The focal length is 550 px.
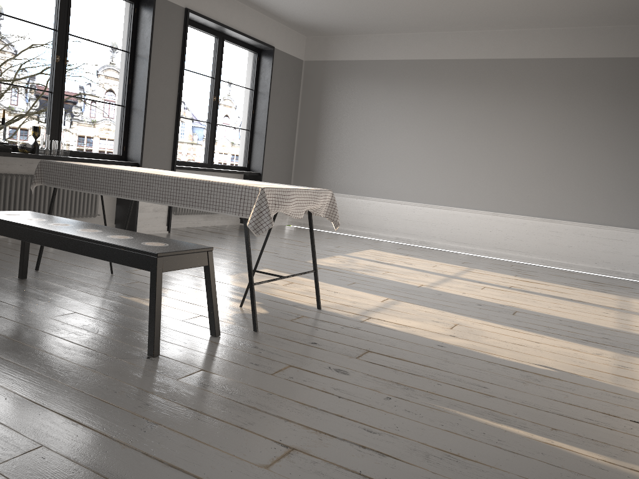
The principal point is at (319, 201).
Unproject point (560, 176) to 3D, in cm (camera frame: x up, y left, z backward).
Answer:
(32, -302, -694)

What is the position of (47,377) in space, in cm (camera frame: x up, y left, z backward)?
(-68, 105, -214)

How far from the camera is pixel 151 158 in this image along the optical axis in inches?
244

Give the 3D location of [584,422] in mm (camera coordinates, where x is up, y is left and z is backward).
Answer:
(-888, -1065, -2220)

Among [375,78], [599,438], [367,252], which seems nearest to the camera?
[599,438]

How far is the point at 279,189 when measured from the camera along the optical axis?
305 centimetres

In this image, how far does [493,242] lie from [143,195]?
5.27 meters

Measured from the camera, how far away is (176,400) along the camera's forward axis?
2050 mm

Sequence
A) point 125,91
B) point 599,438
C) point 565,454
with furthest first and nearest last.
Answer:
point 125,91 > point 599,438 > point 565,454

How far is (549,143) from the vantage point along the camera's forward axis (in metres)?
7.00

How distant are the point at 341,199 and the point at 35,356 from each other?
6320 millimetres

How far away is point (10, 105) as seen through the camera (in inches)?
1420

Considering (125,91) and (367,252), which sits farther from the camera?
(367,252)

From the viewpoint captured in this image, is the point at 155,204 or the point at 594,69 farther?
the point at 594,69

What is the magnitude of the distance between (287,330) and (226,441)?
4.23ft

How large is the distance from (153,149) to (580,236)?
17.1 ft

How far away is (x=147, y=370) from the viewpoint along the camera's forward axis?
7.57 ft

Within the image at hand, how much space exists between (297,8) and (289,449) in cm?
641

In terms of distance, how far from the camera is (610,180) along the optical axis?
6.67 metres

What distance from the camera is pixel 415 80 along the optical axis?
7862mm

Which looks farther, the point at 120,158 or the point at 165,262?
the point at 120,158

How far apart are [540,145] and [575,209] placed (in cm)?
91

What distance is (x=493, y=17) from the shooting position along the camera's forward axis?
6778 mm
